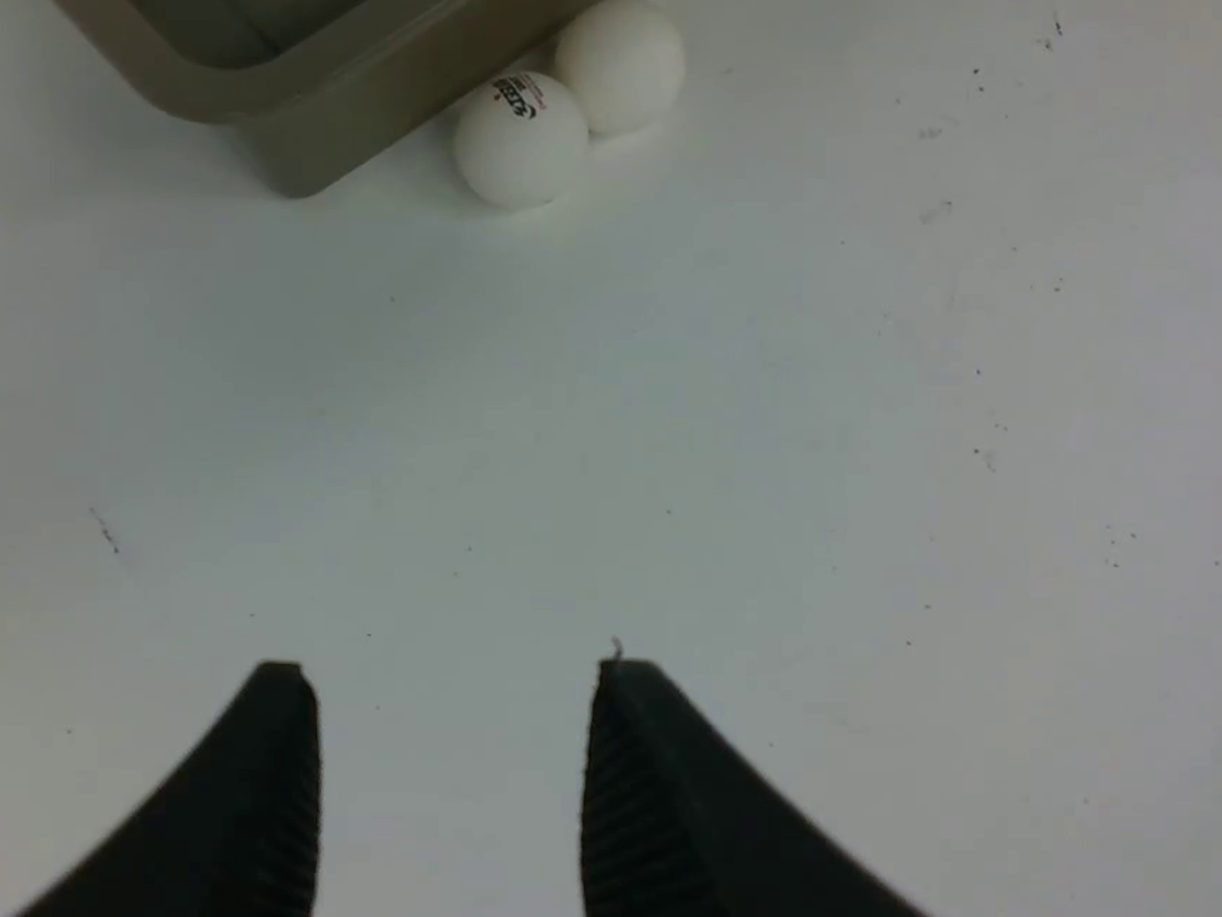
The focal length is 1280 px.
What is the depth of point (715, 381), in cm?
37.2
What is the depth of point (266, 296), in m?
0.395
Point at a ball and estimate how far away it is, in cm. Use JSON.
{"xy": [621, 57], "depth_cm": 38.3}
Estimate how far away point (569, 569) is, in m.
0.351
